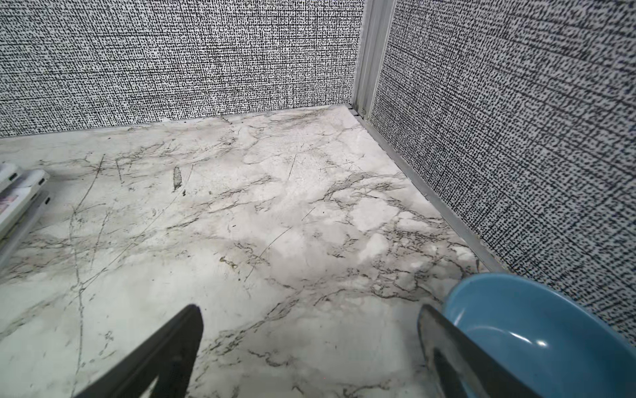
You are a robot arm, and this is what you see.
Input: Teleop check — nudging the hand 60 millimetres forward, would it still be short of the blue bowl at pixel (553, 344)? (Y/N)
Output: N
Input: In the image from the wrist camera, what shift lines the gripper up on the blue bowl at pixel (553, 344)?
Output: Right 174 millimetres and down 74 millimetres
